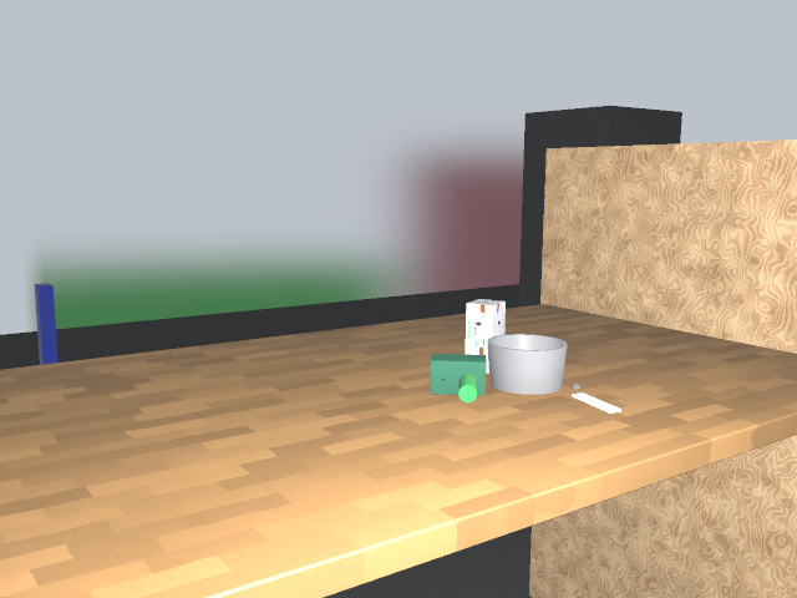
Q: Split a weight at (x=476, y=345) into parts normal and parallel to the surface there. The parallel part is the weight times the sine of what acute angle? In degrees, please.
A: 90°
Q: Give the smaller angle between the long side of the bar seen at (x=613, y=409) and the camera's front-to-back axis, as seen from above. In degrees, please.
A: 23°
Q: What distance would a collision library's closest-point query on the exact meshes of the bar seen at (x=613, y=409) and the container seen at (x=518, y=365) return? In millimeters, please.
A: 27 mm
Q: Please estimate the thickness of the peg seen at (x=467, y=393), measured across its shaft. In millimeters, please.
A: 23 mm
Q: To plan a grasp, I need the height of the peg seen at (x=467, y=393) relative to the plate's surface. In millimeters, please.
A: 53 mm
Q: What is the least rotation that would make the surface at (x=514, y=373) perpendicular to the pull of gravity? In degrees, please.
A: 85°
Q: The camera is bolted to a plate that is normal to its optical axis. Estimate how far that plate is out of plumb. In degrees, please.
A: 9°
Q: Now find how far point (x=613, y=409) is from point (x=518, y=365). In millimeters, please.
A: 132 mm
